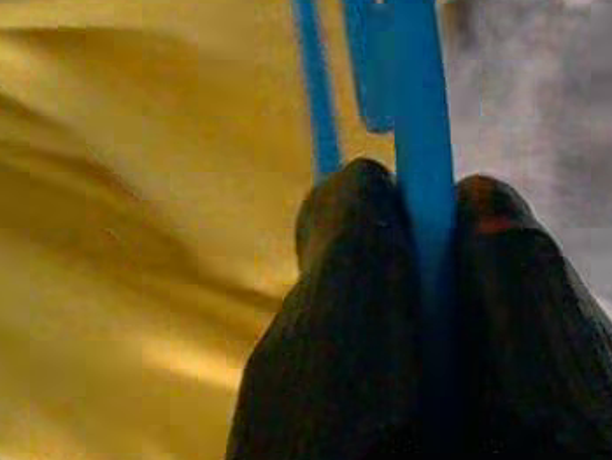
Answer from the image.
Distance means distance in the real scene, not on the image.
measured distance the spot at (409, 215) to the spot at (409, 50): 2 centimeters
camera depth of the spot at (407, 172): 8 centimeters
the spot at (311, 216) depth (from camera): 8 centimeters
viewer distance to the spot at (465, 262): 7 centimeters
